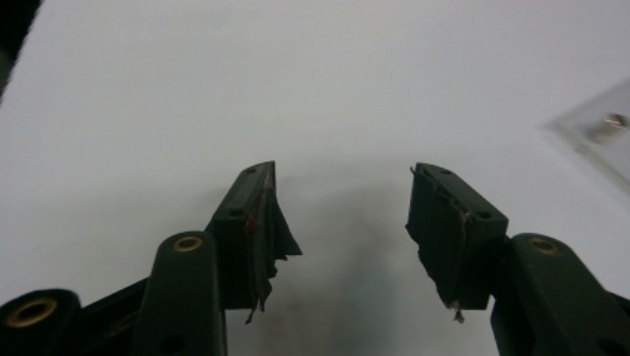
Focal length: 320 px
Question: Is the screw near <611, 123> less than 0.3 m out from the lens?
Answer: yes

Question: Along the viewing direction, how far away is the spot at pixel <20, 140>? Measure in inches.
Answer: 5.8 in

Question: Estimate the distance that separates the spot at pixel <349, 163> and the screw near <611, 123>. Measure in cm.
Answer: 12.6 cm

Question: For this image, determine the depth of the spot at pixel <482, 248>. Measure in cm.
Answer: 7.2 cm

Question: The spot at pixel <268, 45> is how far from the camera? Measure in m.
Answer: 0.177 m

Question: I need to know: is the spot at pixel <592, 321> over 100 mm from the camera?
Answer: no

